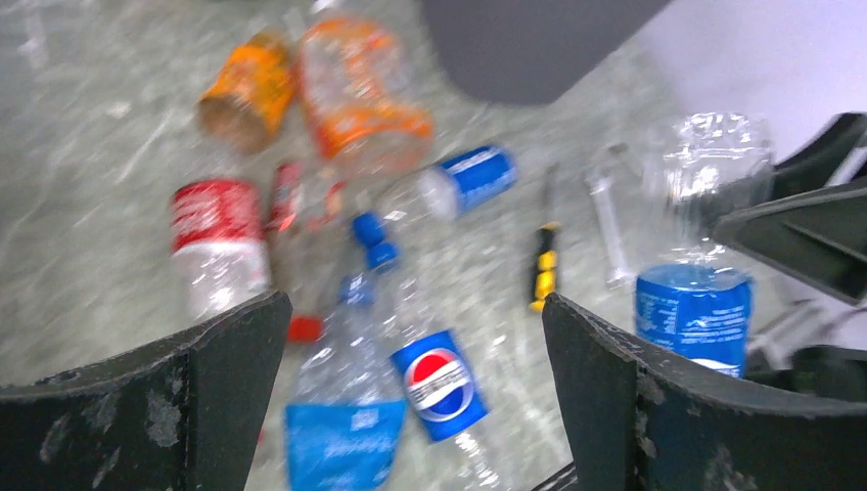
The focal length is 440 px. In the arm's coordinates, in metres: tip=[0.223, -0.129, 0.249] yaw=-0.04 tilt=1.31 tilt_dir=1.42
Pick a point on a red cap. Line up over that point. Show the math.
Red cap: pixel (305, 326)
Going straight down, the gripper lands at: (310, 375)
Gap right in the image ≈ -0.012 m
Gap up in the image ≈ 0.032 m
Image right, in the arm's axes = (cos(yaw), sin(yaw)) = (cos(-0.04), sin(-0.04)) = (0.999, -0.040)
Image up, in the arm's axes = (-sin(yaw), cos(yaw)) = (0.040, 0.999)
Move = gap right * image right + gap up * image up = -0.012 * (0.999, -0.040) + 0.032 * (0.040, 0.999) = (-0.011, 0.032) m
Goal = tip + move = (0.223, -0.129) + (-0.011, 0.032) = (0.212, -0.097) m
Length of the move = sqrt((-0.011)^2 + 0.032^2) = 0.034 m
Lined up to begin with (within 0.02 m)? 0.034 >= 0.02, so no
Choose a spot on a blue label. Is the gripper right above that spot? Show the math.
Blue label: pixel (341, 437)
Going straight down, the gripper lands at: (310, 375)
Gap right in the image ≈ 0.024 m
Gap up in the image ≈ -0.045 m
Image right, in the arm's axes = (cos(yaw), sin(yaw)) = (cos(-0.04), sin(-0.04)) = (0.999, -0.040)
Image up, in the arm's axes = (-sin(yaw), cos(yaw)) = (0.040, 0.999)
Move = gap right * image right + gap up * image up = 0.024 * (0.999, -0.040) + (-0.045) * (0.040, 0.999) = (0.022, -0.046) m
Goal = tip + move = (0.223, -0.129) + (0.022, -0.046) = (0.245, -0.175) m
Length of the move = sqrt(0.022^2 + (-0.046)^2) = 0.051 m
Lined up (within 0.02 m)? 0.051 >= 0.02, so no
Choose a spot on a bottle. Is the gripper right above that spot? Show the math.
Bottle: pixel (441, 386)
Going straight down, the gripper lands at: (310, 375)
Gap right in the image ≈ 0.093 m
Gap up in the image ≈ -0.007 m
Image right, in the arm's axes = (cos(yaw), sin(yaw)) = (cos(-0.04), sin(-0.04)) = (0.999, -0.040)
Image up, in the arm's axes = (-sin(yaw), cos(yaw)) = (0.040, 0.999)
Move = gap right * image right + gap up * image up = 0.093 * (0.999, -0.040) + (-0.007) * (0.040, 0.999) = (0.093, -0.011) m
Goal = tip + move = (0.223, -0.129) + (0.093, -0.011) = (0.316, -0.140) m
Length of the move = sqrt(0.093^2 + (-0.011)^2) = 0.094 m
Lined up (within 0.02 m)? 0.094 >= 0.02, so no
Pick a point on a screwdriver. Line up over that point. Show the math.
Screwdriver: pixel (543, 280)
Going straight down, the gripper lands at: (310, 375)
Gap right in the image ≈ 0.222 m
Gap up in the image ≈ 0.106 m
Image right, in the arm's axes = (cos(yaw), sin(yaw)) = (cos(-0.04), sin(-0.04)) = (0.999, -0.040)
Image up, in the arm's axes = (-sin(yaw), cos(yaw)) = (0.040, 0.999)
Move = gap right * image right + gap up * image up = 0.222 * (0.999, -0.040) + 0.106 * (0.040, 0.999) = (0.226, 0.097) m
Goal = tip + move = (0.223, -0.129) + (0.226, 0.097) = (0.449, -0.032) m
Length of the move = sqrt(0.226^2 + 0.097^2) = 0.246 m
Lined up to begin with (within 0.02 m)? 0.246 >= 0.02, so no
